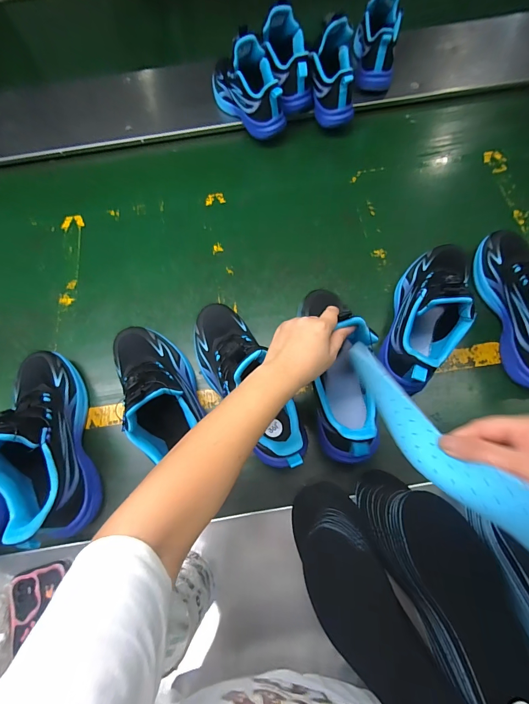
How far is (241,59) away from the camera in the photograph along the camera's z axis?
0.657m

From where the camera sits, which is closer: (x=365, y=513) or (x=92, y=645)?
(x=92, y=645)

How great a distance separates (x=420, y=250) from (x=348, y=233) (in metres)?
0.142

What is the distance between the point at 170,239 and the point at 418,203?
51.4 cm

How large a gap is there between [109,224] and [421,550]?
0.790 meters

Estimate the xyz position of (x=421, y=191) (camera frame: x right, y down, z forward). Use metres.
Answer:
(0.329, -0.337, 0.687)

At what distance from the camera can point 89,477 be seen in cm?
48.2

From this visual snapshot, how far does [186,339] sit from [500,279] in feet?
1.773

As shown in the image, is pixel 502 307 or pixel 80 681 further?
pixel 502 307

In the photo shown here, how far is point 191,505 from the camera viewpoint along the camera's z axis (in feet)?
0.809

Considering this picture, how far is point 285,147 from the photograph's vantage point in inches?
30.63

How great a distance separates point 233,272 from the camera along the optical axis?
0.632 meters

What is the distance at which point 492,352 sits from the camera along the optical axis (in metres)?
0.559

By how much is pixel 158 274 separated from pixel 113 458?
0.336 m

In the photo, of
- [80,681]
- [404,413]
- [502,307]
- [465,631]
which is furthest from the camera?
[502,307]

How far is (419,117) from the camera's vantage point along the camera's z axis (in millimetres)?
777

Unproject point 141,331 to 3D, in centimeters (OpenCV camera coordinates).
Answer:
(-20.0, -3.3, 53.5)

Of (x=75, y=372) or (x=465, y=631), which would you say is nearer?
(x=465, y=631)

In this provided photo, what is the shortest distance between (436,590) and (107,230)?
0.818 metres

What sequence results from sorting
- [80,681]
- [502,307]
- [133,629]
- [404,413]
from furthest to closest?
[502,307] > [404,413] > [133,629] > [80,681]

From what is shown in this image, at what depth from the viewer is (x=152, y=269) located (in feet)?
2.081

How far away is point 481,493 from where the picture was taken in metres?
0.222

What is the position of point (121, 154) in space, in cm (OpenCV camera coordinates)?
(-33.1, -45.7, 76.0)
